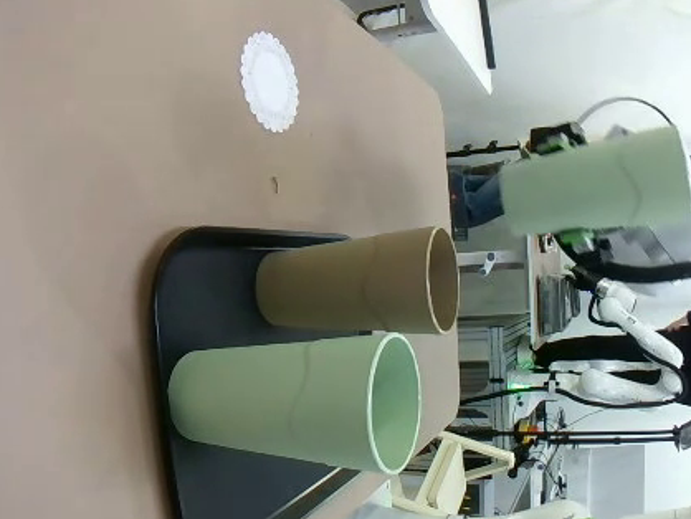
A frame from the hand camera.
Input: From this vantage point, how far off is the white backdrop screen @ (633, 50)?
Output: 259.6 centimeters
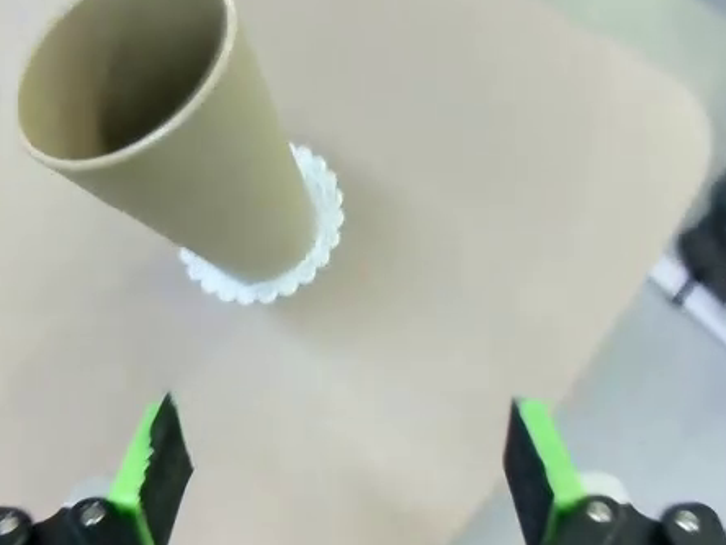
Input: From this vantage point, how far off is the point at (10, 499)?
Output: 30.1 centimeters
